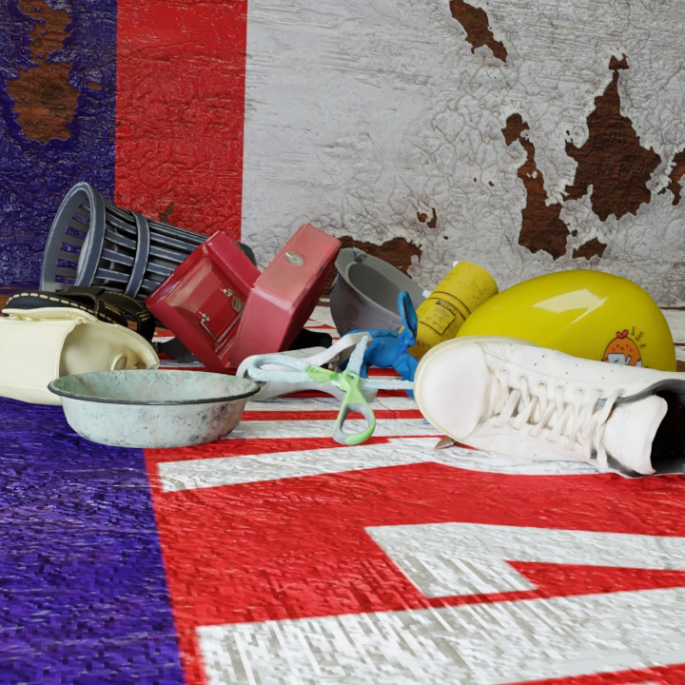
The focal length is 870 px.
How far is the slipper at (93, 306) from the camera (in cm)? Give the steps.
Edge pixels: (11, 296), (156, 325)
Physical size across the line of sight ≈ 15.8 cm
Size in the image = sqrt((156 - 11)^2 + (325 - 296)^2) = 148 px
Distance = focal length * physical size / size in the image = 870 * 15.8 / 148 = 92.9 cm
